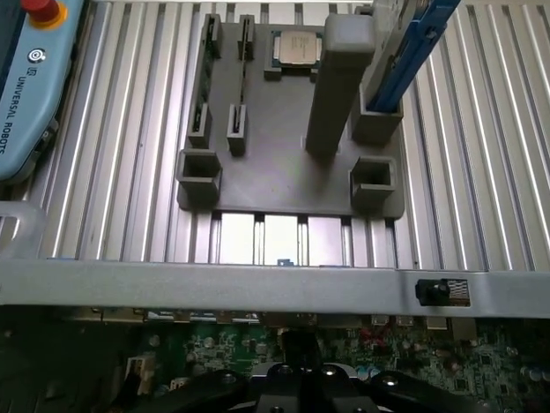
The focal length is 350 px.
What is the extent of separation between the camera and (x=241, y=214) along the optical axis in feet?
1.047

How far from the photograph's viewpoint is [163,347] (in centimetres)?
26.1

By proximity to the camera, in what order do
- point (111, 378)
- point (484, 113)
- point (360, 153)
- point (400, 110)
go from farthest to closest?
1. point (484, 113)
2. point (360, 153)
3. point (400, 110)
4. point (111, 378)

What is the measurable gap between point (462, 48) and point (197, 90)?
0.300 metres

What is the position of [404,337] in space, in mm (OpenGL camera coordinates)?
(98, -99, -261)

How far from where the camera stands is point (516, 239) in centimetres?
31.4

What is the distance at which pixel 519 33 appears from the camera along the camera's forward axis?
15.78 inches

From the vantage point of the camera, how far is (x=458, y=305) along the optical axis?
0.416ft

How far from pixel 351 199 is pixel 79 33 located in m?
0.353

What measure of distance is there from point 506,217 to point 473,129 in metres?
0.097

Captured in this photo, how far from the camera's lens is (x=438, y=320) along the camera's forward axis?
0.241m

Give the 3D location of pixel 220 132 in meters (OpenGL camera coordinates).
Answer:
(-0.053, 0.072, -0.340)

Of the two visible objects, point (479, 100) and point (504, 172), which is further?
point (479, 100)

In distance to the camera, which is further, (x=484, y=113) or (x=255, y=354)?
(x=484, y=113)

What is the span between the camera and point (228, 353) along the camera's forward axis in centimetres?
26.0

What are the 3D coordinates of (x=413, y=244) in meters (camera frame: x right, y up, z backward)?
(0.125, -0.035, -0.313)

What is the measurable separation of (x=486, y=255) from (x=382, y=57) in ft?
0.640

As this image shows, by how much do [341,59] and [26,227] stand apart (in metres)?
0.199

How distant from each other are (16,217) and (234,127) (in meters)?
0.191

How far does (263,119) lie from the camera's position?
347mm

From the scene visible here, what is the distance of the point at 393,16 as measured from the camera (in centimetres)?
26.0

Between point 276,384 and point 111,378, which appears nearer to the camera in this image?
point 276,384

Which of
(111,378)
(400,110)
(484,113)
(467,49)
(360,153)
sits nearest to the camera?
(111,378)
